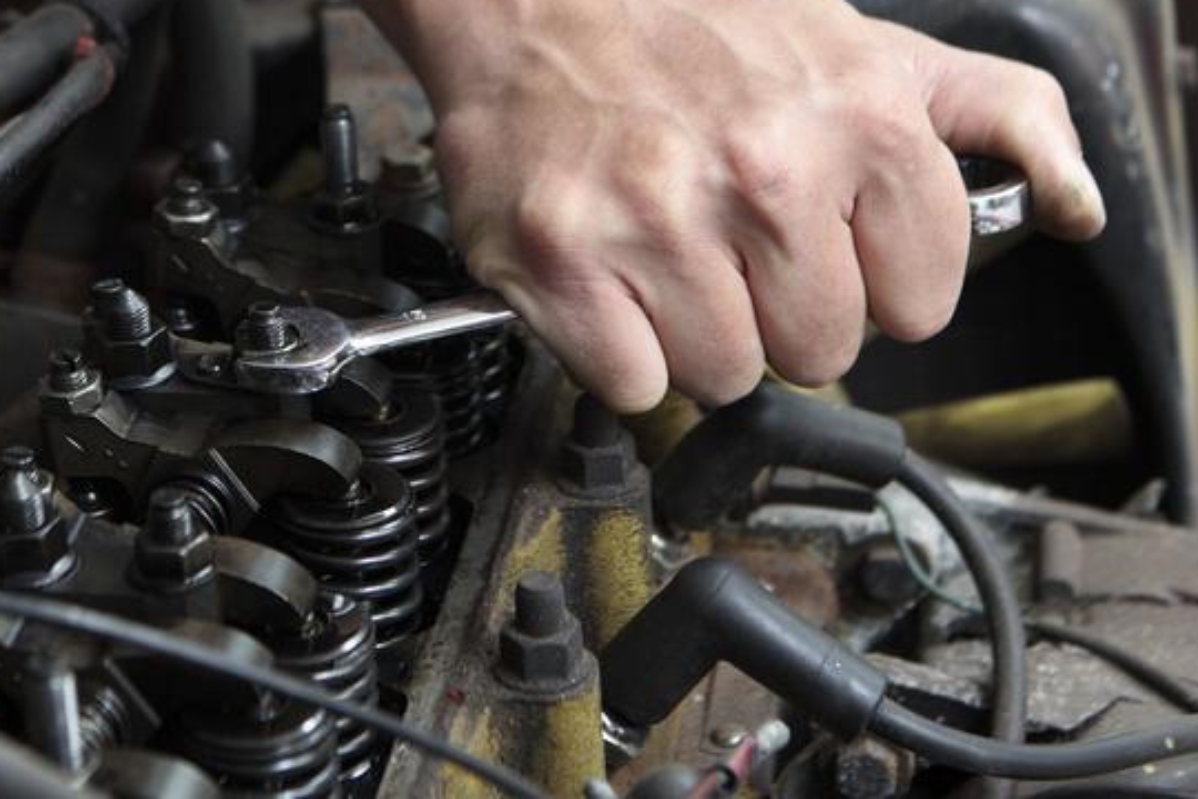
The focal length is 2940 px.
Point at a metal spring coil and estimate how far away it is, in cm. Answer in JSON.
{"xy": [360, 547], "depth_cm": 62.7}
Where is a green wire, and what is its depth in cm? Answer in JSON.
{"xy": [919, 564], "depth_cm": 77.2}
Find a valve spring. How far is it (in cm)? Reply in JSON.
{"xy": [340, 673], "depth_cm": 58.9}
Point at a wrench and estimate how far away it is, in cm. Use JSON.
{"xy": [484, 311], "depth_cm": 67.2}
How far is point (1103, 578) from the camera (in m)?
0.773
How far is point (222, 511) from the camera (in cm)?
62.6
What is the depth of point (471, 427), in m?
0.707
